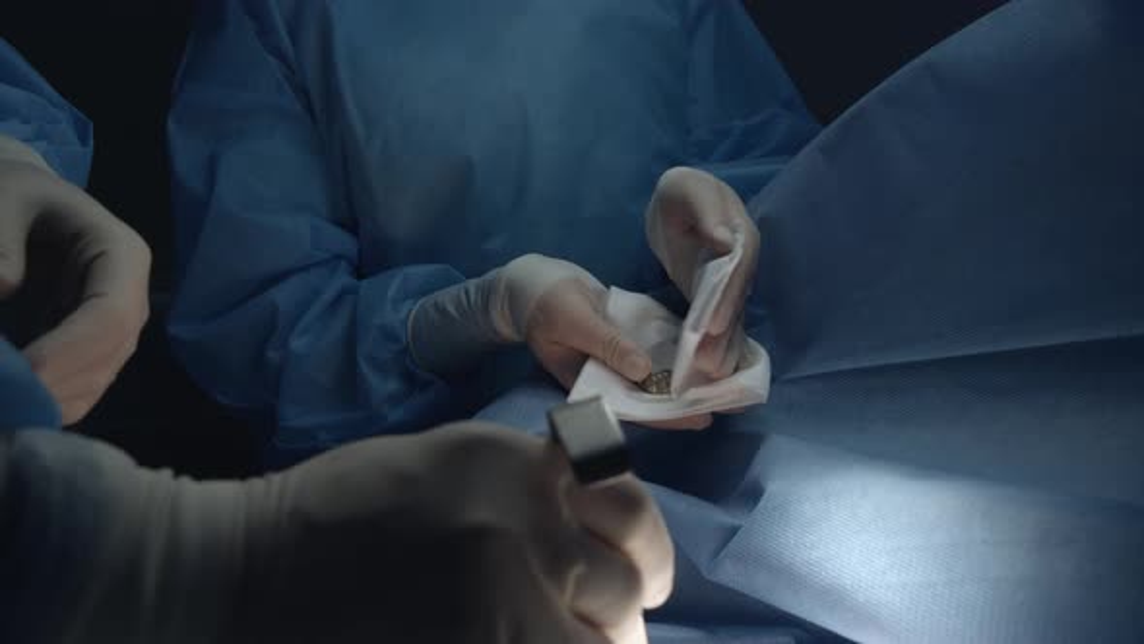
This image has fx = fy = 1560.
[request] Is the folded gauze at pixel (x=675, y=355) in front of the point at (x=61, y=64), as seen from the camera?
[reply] yes
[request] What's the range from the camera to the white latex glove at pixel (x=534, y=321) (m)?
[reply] 1.14
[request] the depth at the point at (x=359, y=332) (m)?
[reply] 1.20
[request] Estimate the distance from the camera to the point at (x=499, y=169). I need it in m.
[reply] 1.22
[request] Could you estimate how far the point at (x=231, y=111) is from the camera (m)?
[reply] 1.21
